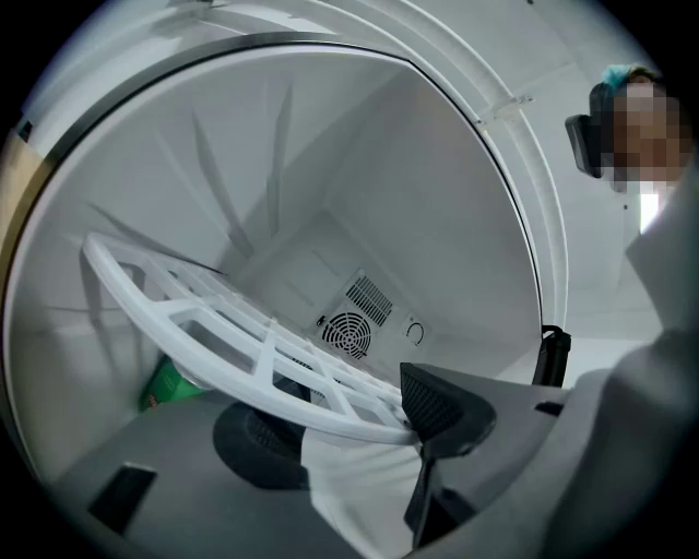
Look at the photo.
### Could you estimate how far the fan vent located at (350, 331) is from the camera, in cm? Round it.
Roughly 24 cm.

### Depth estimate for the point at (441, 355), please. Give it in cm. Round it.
It's 28 cm away.

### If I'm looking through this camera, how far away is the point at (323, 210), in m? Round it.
Depth: 0.24 m.

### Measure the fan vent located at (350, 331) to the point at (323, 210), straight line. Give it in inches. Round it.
Looks like 7 in.

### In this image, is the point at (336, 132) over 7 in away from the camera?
No.

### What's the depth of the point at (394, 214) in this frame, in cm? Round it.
18 cm, roughly.

